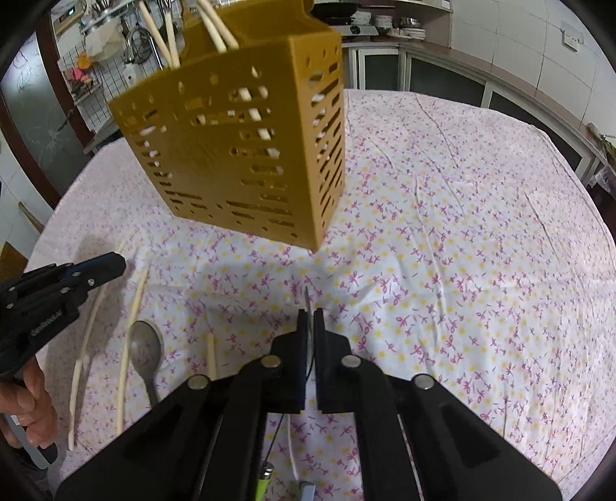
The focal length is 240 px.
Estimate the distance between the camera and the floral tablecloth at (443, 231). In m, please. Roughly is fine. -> 0.16 m
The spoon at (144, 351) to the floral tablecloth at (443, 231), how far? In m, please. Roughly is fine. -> 0.23 m
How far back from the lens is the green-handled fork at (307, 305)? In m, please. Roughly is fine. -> 0.14 m
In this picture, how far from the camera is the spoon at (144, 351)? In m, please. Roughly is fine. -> 0.13 m
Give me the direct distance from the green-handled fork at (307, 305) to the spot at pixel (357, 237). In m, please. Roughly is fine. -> 0.06 m
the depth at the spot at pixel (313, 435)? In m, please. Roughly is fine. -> 0.10 m
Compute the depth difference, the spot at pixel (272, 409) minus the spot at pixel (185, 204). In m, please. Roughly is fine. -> -0.11 m
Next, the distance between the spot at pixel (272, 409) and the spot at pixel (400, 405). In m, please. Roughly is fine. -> 0.04 m
